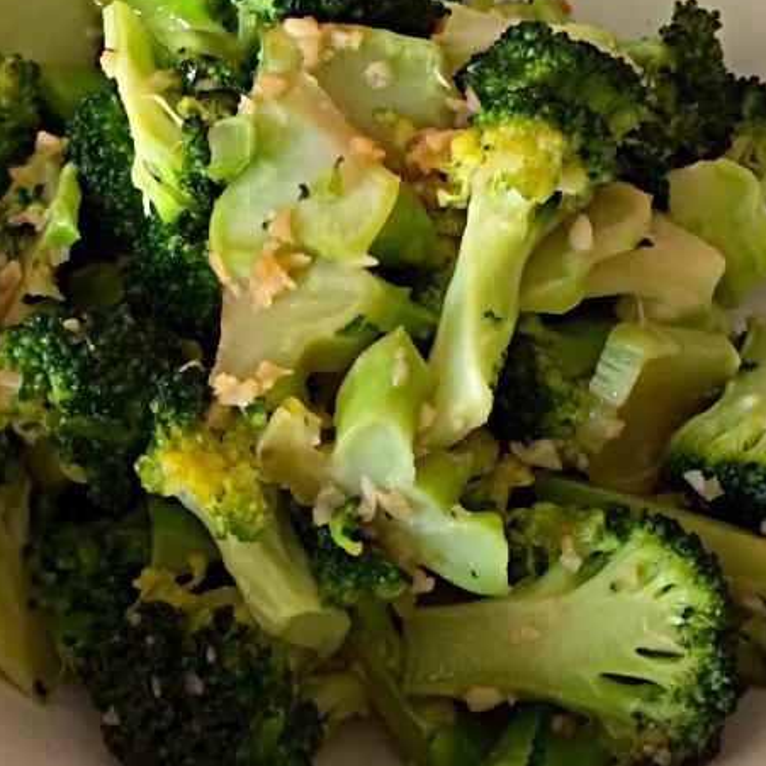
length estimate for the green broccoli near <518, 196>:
7.0 cm
